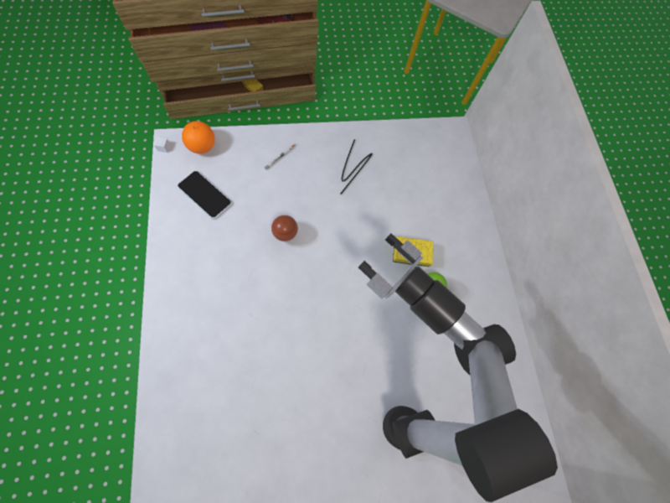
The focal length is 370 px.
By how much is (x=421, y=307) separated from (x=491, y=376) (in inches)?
6.04

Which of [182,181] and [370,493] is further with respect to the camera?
[182,181]

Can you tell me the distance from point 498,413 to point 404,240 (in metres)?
0.576

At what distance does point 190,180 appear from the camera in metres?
0.981

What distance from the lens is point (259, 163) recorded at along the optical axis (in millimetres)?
1023

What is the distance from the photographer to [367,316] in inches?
35.47

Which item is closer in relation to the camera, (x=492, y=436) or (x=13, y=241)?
(x=492, y=436)

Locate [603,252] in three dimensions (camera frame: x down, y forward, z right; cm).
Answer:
(0.2, 66.4, 48.1)

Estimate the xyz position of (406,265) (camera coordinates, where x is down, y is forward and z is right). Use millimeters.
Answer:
(36, 953, 184)

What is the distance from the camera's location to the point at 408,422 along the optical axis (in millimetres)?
697

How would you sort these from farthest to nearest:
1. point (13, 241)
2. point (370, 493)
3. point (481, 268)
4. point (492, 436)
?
point (13, 241), point (481, 268), point (370, 493), point (492, 436)

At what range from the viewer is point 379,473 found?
2.591ft

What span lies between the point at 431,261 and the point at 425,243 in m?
0.051

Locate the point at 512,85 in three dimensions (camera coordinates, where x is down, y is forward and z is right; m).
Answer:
(-0.398, 0.892, 0.426)

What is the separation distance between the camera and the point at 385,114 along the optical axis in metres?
2.050

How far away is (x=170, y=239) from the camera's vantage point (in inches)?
36.66

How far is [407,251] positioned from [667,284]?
191.6 centimetres

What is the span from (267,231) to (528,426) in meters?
0.727

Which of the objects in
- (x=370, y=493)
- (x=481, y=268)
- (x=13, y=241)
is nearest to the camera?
(x=370, y=493)

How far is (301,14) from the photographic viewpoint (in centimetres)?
171.3

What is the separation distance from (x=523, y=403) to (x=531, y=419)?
22.22 inches

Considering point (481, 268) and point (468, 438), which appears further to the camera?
point (481, 268)

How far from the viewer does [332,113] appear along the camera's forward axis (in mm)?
2026
